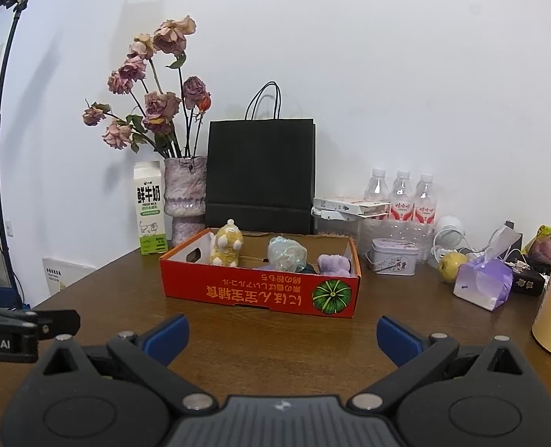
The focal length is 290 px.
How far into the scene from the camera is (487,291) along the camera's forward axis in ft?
1.385

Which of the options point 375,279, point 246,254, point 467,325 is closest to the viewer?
point 467,325

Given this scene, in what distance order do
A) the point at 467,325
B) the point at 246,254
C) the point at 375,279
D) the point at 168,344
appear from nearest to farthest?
1. the point at 168,344
2. the point at 467,325
3. the point at 375,279
4. the point at 246,254

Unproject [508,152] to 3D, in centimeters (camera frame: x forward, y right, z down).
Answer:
(58.6, 63.8, -21.4)

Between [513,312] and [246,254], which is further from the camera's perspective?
[246,254]

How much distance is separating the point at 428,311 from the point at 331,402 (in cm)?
47.0

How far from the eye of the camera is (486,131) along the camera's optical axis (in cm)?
59.4

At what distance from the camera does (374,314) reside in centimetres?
43.0

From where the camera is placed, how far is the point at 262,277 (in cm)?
42.7

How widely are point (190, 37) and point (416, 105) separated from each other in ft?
2.189

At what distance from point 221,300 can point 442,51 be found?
805 millimetres

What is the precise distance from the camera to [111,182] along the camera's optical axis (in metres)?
0.867

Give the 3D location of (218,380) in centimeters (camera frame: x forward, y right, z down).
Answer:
(28.3, -6.5, 17.4)

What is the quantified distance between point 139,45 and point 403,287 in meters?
0.787

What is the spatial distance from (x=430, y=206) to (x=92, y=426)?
2.392 feet

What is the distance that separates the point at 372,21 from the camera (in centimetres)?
60.0

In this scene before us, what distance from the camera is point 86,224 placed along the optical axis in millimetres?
931

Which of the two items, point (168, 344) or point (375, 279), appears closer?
point (168, 344)

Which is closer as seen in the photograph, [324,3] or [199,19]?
[324,3]

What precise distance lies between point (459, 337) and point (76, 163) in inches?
48.67

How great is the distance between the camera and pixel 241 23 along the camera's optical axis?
0.674m

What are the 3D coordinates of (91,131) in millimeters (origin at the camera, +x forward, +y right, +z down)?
(846, -656, -346)

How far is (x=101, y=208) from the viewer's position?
898 millimetres
